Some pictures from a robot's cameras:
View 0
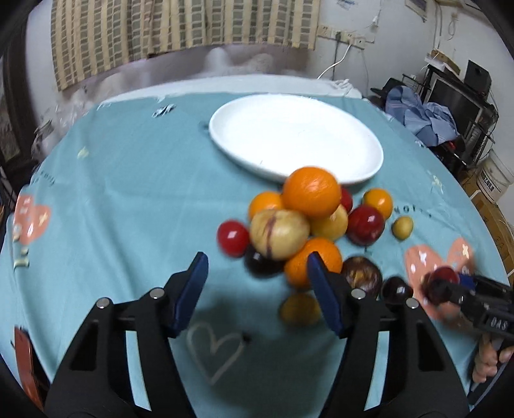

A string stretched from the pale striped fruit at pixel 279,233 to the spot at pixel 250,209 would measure 5.6 cm.
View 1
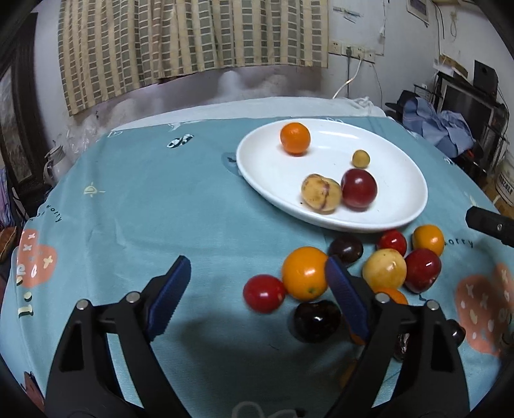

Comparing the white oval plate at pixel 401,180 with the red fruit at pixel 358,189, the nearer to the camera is the red fruit.
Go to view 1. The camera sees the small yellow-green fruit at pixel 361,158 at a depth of 24.2 cm.
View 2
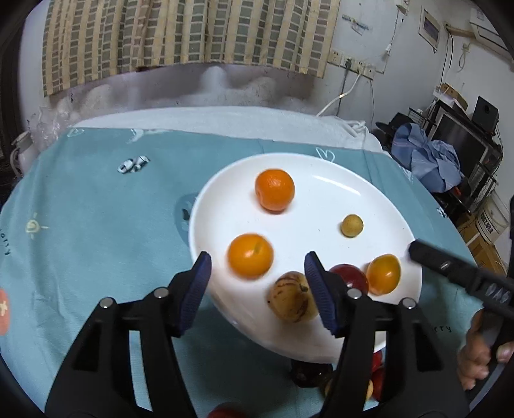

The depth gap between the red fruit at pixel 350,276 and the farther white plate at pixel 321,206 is 10.9 cm.
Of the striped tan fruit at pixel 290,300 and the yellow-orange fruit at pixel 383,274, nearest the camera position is the striped tan fruit.
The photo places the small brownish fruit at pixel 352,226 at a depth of 20.0 cm.
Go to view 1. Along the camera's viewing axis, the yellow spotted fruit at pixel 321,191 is 17.4 cm out.
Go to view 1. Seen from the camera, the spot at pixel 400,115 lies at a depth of 81.4 cm.
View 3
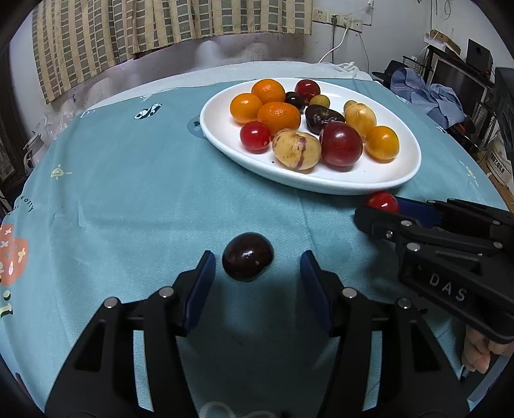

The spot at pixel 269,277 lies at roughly 11.6 cm from the camera.
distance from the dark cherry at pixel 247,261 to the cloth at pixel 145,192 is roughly 11.8 cm
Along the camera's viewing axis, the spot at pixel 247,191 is 15.9 cm out.
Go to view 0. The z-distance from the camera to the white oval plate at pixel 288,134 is 29.3 cm.
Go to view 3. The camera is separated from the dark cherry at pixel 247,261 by 10.9 cm.
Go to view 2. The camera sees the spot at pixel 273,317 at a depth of 13.4 cm.
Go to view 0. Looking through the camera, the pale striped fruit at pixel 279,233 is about 11.8 cm away.
